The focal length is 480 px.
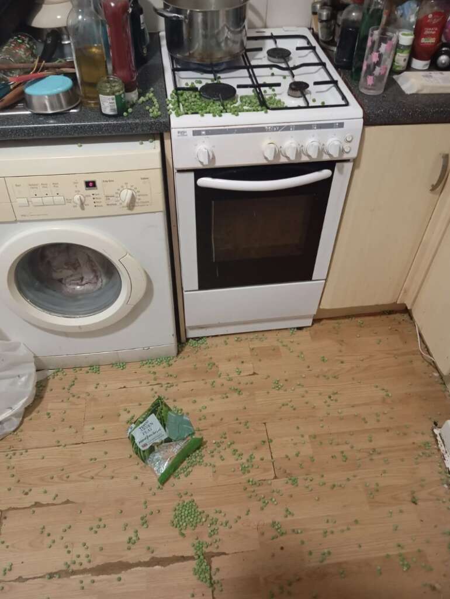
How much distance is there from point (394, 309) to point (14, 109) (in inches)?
65.8

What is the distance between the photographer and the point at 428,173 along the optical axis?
5.19ft

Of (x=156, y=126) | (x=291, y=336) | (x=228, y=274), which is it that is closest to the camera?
(x=156, y=126)

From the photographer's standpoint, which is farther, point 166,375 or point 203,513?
point 166,375

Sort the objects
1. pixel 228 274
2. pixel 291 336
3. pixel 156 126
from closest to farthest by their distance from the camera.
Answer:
pixel 156 126 < pixel 228 274 < pixel 291 336

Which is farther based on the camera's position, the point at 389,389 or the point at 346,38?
the point at 389,389

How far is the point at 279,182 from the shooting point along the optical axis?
1481 millimetres

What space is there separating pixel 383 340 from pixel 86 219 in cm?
132

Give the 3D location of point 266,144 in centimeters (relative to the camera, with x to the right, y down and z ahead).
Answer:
(12, -45, 141)

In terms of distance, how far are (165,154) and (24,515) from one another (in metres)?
1.22

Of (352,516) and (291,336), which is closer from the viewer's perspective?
(352,516)

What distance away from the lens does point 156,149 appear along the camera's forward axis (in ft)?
4.52

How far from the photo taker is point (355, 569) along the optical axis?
145 cm

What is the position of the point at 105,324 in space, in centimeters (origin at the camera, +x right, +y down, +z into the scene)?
(-43, 9, 172)

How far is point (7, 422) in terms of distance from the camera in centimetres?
171

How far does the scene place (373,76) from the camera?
148cm

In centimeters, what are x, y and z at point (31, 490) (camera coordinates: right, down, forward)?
(-64, 63, 159)

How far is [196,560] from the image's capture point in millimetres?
1451

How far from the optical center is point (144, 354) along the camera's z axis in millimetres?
1932

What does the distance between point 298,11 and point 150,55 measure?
0.61 m

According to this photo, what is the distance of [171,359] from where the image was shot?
197cm

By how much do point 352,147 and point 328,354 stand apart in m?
0.88

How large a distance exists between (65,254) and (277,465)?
1046 millimetres
